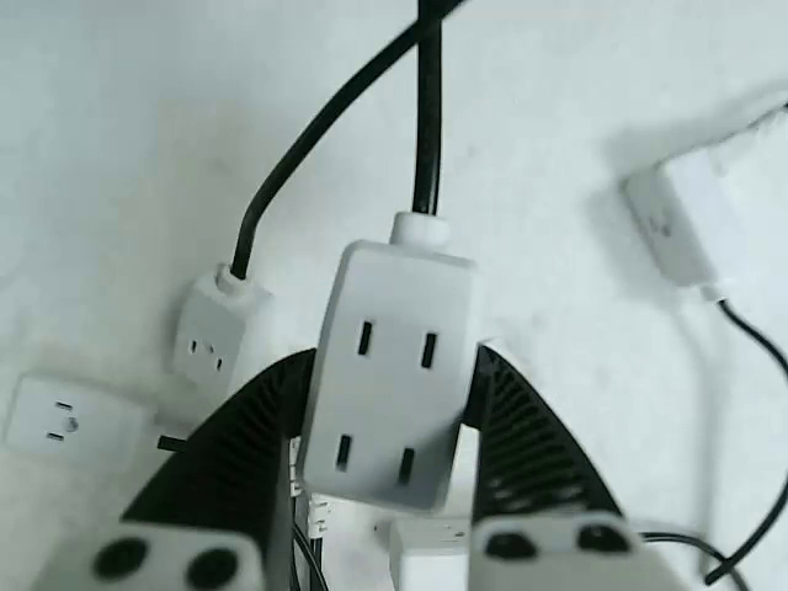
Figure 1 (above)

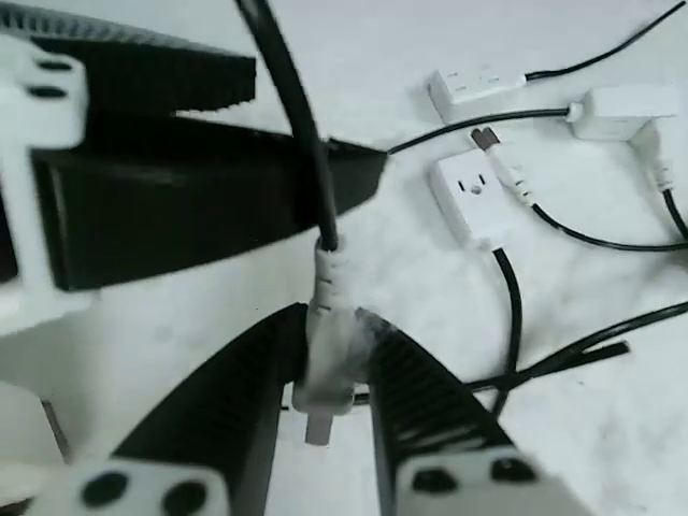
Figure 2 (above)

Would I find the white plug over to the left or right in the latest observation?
right

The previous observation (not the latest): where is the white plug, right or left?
right

